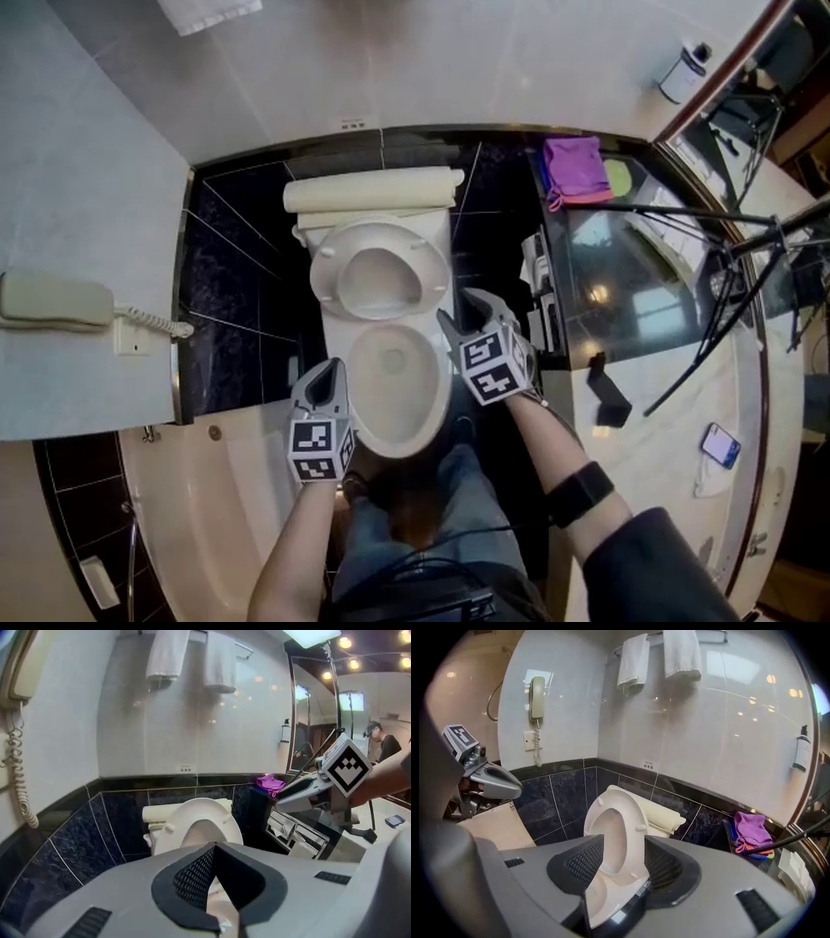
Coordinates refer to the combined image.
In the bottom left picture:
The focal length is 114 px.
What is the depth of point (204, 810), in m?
0.409
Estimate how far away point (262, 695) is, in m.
0.567
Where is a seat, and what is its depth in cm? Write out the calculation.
Position in the image: (202, 810)
Endpoints: (162, 828), (234, 819)
Size in pixels = √((234 - 162)² + (828 - 819)²) = 73 px
Physical size ≈ 26.6 cm
Depth = focal length × physical size / size in pixels = 114 × 26.6 / 73 = 41.5 cm
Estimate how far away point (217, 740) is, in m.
0.549
